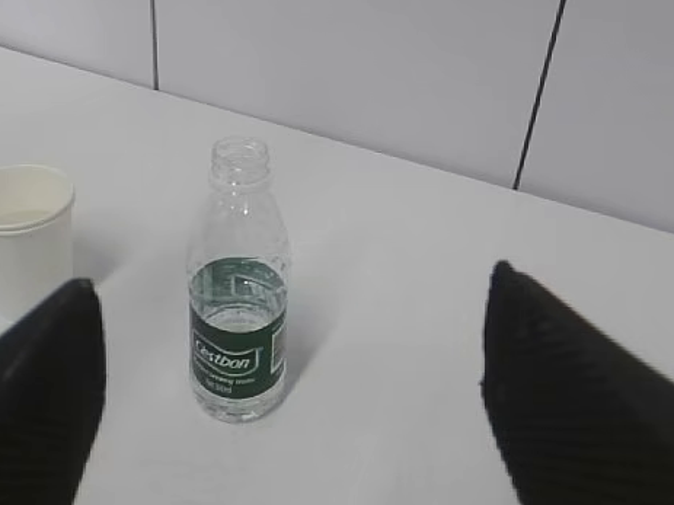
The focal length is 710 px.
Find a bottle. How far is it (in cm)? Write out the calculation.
Position in the image: (239, 246)
Endpoints: (188, 276), (287, 282)
Size in pixels = sqrt((287 - 188)**2 + (282 - 276)**2) = 99 px
Real size ~ 5.5 cm
Distance from the camera = focal length * real size / size in pixels = 710 * 5.5 / 99 = 39.4 cm
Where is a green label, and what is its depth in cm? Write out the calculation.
Position in the image: (236, 366)
Endpoints: (191, 351), (281, 354)
Size in pixels = sqrt((281 - 191)**2 + (354 - 351)**2) = 90 px
Real size ~ 5.3 cm
Distance from the camera = focal length * real size / size in pixels = 710 * 5.3 / 90 = 41.8 cm
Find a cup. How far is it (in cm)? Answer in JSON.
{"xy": [13, 208], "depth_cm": 50.2}
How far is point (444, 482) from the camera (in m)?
0.408
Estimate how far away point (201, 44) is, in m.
0.785
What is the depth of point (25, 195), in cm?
50.6
